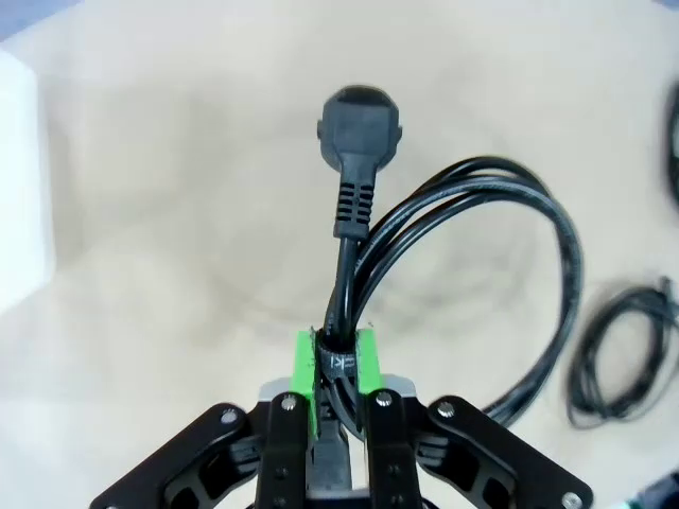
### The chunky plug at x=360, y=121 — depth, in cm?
13.5

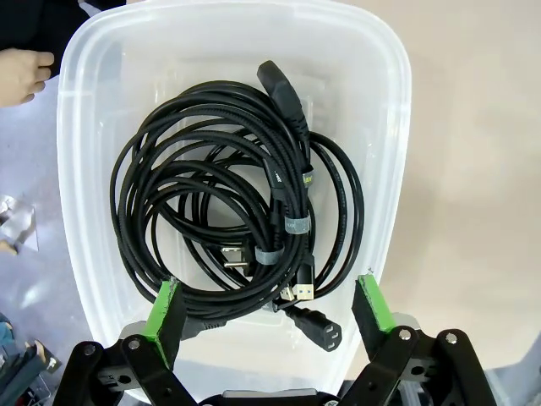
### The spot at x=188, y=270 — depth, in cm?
30.8

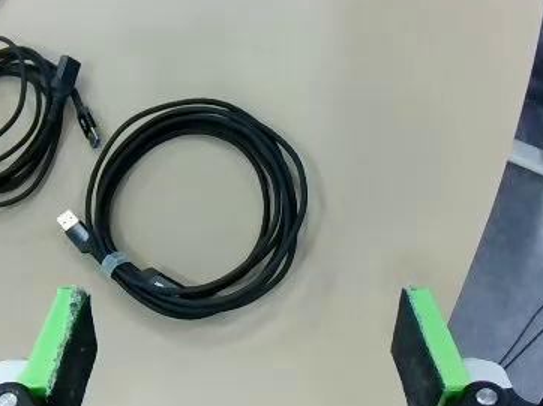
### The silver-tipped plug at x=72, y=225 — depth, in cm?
36.2

